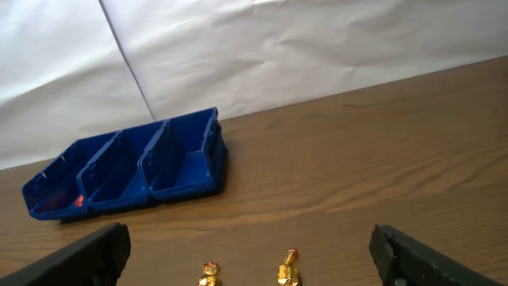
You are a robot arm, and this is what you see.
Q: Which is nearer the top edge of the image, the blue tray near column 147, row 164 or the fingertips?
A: The blue tray near column 147, row 164
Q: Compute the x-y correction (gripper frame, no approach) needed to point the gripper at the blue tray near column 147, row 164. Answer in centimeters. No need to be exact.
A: 16 centimetres to the left, then 13 centimetres down
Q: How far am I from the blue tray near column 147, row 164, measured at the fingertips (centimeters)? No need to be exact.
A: About 32 centimetres
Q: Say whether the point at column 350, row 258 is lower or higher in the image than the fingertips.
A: Lower
